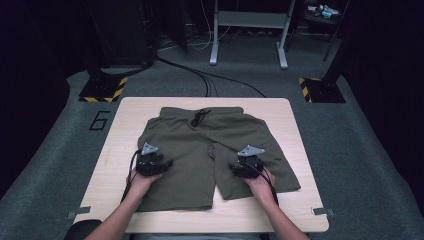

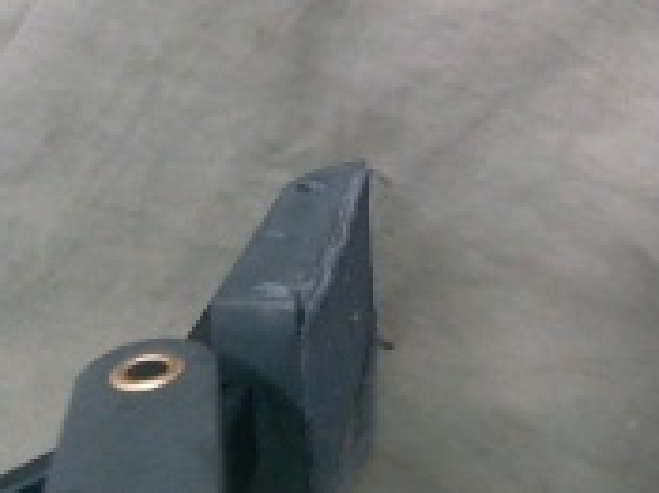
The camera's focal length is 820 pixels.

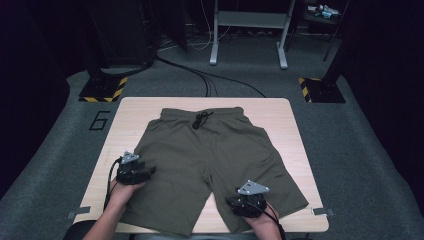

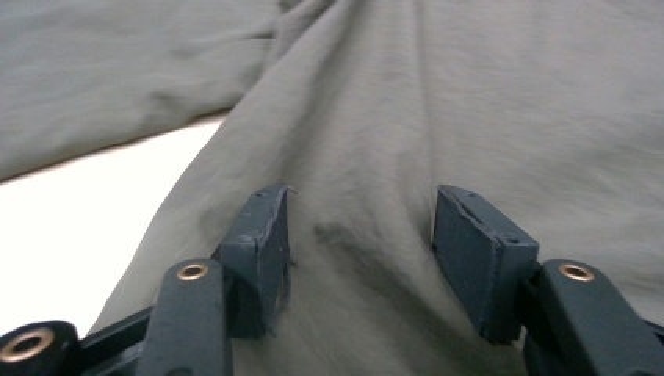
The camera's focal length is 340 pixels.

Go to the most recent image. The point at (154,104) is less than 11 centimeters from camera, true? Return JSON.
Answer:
{"answer": false}
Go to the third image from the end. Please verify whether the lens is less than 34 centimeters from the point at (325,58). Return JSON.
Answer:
{"answer": true}
